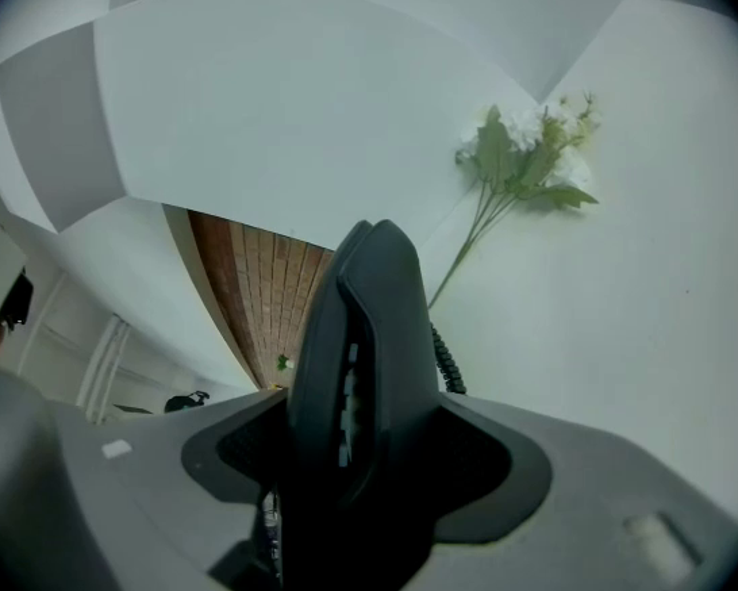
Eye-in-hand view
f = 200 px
Which lies at a shorter distance from the camera: the telephone @ (364, 357) or the surface at (458, 283)? Format: JSON
=> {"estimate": "telephone @ (364, 357)"}
Which of the surface at (272, 175) and the surface at (181, 238) is the camera farther from? Format: JSON
=> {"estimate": "surface at (181, 238)"}
What's the depth to the surface at (514, 333) in inches? Format: JSON
=> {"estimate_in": 9}
Depth of the surface at (199, 221) minus depth of the surface at (485, 250) in inches? Format: JSON
=> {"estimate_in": 10}
How far off is the surface at (421, 345) from whoever took this picture in inches? Format: JSON
=> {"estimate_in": 4}
